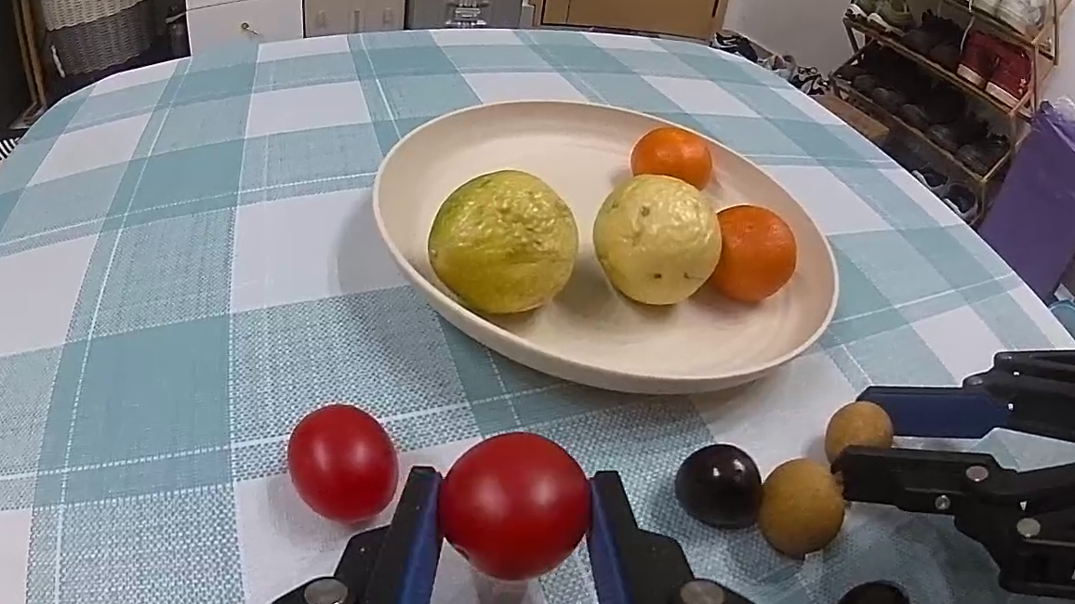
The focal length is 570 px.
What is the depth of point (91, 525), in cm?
15.4
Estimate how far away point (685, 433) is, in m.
0.217
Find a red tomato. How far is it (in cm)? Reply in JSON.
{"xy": [513, 504], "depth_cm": 10.1}
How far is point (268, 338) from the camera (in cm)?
22.7
